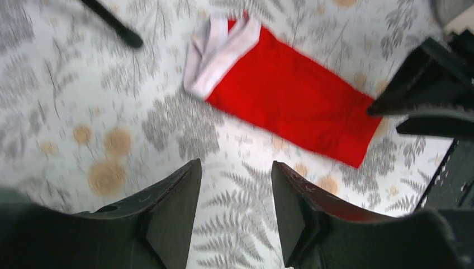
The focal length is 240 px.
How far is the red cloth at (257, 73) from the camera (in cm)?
28.4
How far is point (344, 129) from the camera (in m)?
0.282
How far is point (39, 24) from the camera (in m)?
0.261
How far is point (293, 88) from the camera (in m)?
0.281
